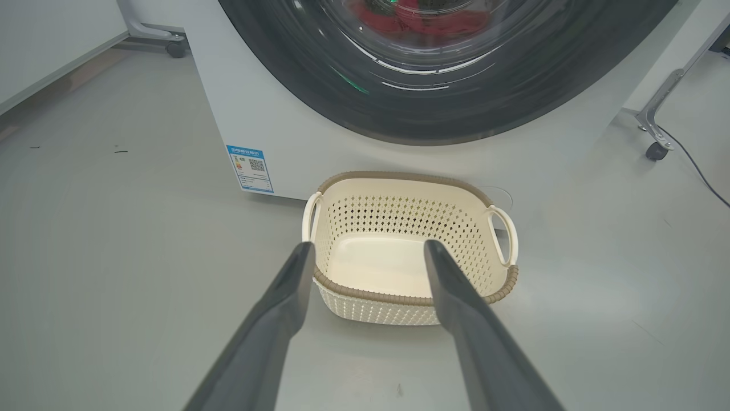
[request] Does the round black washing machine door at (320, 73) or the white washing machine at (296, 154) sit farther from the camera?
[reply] white washing machine
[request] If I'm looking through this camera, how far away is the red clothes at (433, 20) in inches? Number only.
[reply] 13.0
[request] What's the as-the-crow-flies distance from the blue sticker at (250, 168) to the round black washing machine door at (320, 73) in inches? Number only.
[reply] 9.0
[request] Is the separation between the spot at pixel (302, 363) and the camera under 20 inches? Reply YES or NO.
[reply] YES
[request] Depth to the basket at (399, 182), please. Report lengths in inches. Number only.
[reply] 17.1
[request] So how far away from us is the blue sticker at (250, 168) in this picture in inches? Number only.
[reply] 19.0
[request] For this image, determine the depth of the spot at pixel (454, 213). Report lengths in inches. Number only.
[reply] 17.8
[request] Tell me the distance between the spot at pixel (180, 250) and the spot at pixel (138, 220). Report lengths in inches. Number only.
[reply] 3.6
